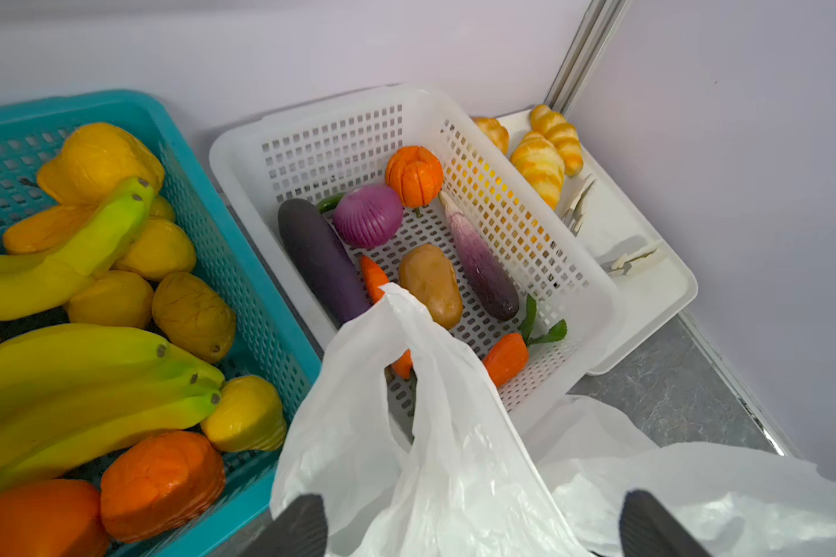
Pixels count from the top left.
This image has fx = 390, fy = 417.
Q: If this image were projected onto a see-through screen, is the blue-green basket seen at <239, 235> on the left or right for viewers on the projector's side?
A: left
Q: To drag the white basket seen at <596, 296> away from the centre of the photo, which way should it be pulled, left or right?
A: right
